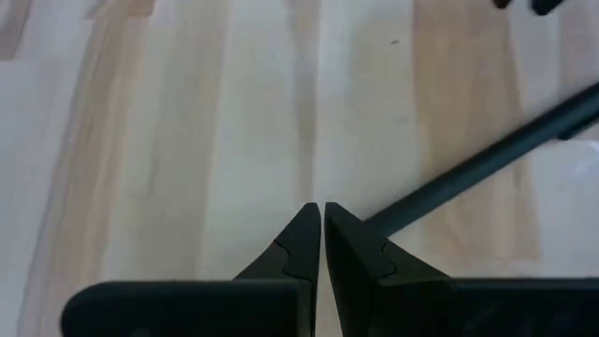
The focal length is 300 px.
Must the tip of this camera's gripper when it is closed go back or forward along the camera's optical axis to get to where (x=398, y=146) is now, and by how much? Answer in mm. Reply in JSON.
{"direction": "forward", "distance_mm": 21}

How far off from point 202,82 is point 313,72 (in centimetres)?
5.4

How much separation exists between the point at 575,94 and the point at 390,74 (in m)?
0.08

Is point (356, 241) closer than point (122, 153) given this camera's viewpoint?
Yes

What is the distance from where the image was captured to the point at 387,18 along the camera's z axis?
0.15 metres

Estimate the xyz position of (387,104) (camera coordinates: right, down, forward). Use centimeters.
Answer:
(4.0, -2.8, 13.5)

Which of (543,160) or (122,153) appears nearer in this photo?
(543,160)

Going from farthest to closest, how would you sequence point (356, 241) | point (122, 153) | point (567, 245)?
point (122, 153)
point (567, 245)
point (356, 241)

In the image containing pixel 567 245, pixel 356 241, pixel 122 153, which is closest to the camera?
pixel 356 241

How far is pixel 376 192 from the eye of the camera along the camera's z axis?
4.97 inches

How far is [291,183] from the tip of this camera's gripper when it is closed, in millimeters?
28

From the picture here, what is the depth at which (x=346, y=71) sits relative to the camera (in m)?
0.14

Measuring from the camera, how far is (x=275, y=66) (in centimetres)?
14.7

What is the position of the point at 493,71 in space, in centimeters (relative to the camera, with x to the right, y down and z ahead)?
(8.7, -4.2, 13.4)

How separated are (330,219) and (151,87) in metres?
0.12

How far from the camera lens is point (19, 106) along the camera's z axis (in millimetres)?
159

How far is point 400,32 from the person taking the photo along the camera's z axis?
0.14 m

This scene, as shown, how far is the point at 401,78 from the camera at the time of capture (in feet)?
0.45

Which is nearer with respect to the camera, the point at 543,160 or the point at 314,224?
the point at 314,224

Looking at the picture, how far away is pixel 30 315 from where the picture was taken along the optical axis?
0.425ft

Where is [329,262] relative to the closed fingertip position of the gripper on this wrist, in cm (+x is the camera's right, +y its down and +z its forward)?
(-0.1, 1.1, -1.6)

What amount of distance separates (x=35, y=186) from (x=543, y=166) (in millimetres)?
228

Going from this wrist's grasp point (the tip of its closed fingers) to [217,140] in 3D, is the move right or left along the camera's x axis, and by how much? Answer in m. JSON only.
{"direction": "left", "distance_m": 0.048}

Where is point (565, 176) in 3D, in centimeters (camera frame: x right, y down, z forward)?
(10.6, 0.4, 11.9)

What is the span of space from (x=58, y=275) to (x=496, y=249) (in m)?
0.18

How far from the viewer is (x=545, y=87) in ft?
0.42

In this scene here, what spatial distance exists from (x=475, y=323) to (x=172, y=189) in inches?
5.02
